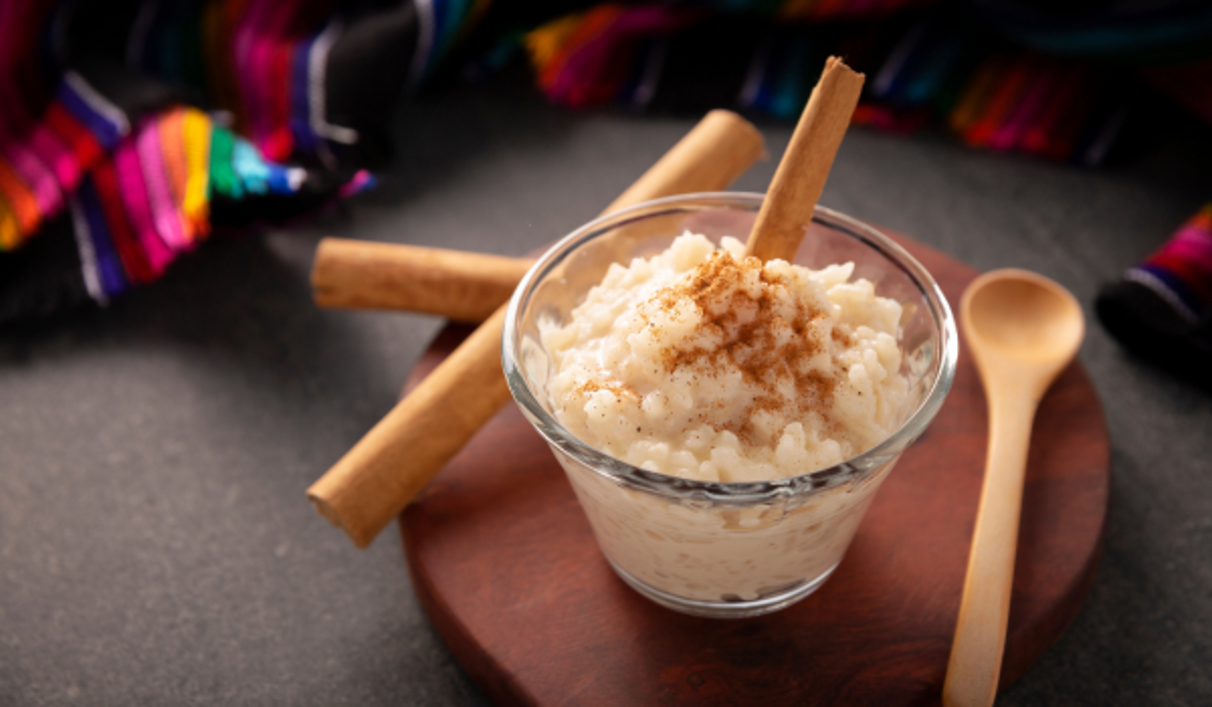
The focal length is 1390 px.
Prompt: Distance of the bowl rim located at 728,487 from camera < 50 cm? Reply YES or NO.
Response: YES

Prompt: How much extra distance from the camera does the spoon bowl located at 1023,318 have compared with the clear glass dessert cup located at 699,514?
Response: Seen from the camera, the spoon bowl located at 1023,318 lies further off than the clear glass dessert cup located at 699,514 by about 7.7 cm.

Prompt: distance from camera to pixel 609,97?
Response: The picture puts pixel 609,97 at a depth of 46.2 cm.

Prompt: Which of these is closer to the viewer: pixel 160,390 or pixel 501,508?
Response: Of pixel 160,390 and pixel 501,508, the shallower in depth is pixel 501,508.

